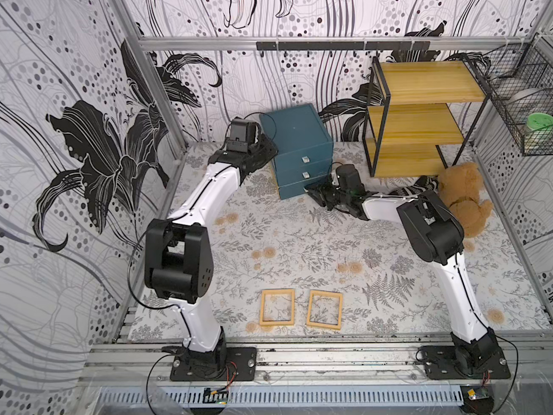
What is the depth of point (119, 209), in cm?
88.5
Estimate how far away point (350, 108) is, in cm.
115.9
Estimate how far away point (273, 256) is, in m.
0.937
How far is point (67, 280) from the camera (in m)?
0.709
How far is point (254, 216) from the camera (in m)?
1.025
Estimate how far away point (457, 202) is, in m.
0.968
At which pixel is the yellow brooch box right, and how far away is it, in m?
(325, 308), 0.840 m
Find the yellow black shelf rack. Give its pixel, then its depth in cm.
(420, 117), 108.2 cm
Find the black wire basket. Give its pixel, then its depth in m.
(541, 99), 0.802 m
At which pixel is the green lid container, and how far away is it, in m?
(536, 121), 0.809 m
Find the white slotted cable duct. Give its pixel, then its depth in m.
(108, 397), 0.720 m
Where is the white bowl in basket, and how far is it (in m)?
(520, 94), 0.835 m
